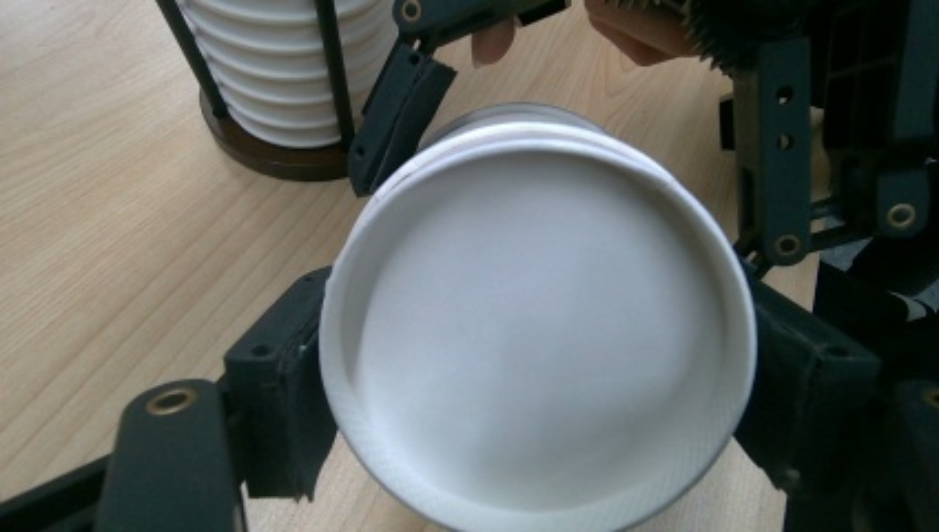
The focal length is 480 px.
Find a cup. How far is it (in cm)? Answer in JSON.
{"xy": [539, 338], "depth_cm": 7.2}
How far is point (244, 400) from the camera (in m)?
0.069
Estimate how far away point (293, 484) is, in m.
0.072
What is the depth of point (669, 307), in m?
0.070
